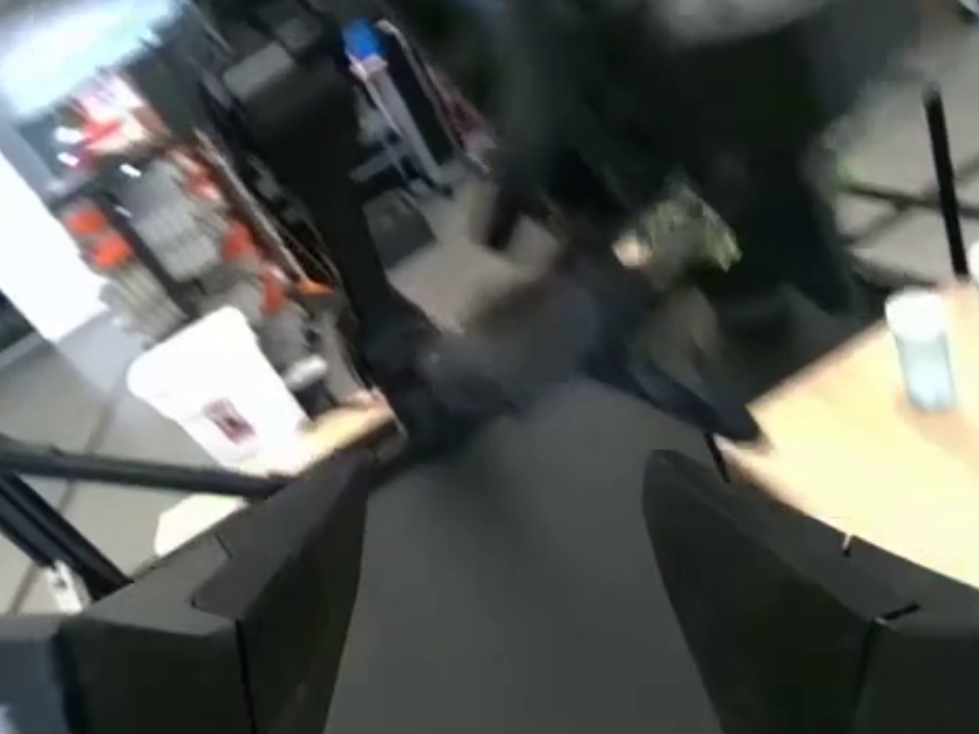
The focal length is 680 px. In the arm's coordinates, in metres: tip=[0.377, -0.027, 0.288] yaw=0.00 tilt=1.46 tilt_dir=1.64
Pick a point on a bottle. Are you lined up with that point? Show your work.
Bottle: pixel (921, 339)
Spot straight below the gripper: below the picture
Error right in the picture ≈ 0.174 m
Error up in the picture ≈ 0.243 m
Picture right, in the arm's axes = (cos(yaw), sin(yaw)) = (cos(0.00), sin(0.00)) = (1.000, 0.000)
Picture up, in the arm's axes = (-sin(yaw), cos(yaw)) = (0.000, 1.000)
Move = error right * picture right + error up * picture up = 0.174 * (1.000, 0.000) + 0.243 * (0.000, 1.000) = (0.174, 0.243) m
Goal = tip + move = (0.377, -0.027) + (0.174, 0.243) = (0.551, 0.216) m
Distance to move = sqrt(0.174^2 + 0.243^2) = 0.299 m
Lined up (within 0.02 m)? 0.299 >= 0.02, so no
